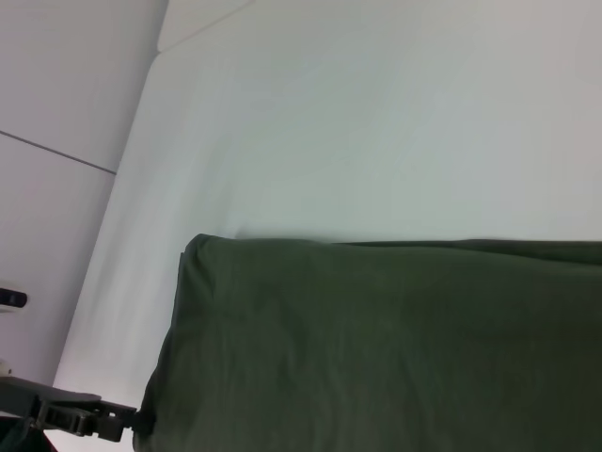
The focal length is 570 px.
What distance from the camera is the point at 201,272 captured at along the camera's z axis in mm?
533

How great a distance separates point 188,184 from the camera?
26.85 inches

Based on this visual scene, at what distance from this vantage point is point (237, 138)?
60.9cm

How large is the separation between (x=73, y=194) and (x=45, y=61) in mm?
203

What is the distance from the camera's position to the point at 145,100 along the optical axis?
911 millimetres

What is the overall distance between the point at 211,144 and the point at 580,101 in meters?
0.443

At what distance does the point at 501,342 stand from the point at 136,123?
0.760 metres

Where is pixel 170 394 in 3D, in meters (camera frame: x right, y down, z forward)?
(-0.123, 0.151, 0.521)

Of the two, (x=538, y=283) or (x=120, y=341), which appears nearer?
(x=538, y=283)

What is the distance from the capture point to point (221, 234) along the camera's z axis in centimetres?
57.6

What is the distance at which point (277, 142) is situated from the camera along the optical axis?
1.752ft

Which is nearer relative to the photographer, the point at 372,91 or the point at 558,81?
the point at 558,81

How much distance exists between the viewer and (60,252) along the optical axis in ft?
2.953

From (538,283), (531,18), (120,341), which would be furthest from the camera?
(120,341)

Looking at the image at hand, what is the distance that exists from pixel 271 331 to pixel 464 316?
17.6 centimetres

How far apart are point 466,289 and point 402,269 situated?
51mm

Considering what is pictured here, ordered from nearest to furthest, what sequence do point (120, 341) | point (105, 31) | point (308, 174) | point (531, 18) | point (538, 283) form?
1. point (538, 283)
2. point (531, 18)
3. point (308, 174)
4. point (120, 341)
5. point (105, 31)

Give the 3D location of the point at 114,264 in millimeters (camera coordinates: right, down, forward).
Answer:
(-273, 51, 815)

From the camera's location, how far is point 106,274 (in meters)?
0.824

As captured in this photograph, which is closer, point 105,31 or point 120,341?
point 120,341

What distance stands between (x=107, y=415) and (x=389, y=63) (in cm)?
40.0

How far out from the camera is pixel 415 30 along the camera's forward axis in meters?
0.417

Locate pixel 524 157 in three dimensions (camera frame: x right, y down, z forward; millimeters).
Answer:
(119, -39, 315)
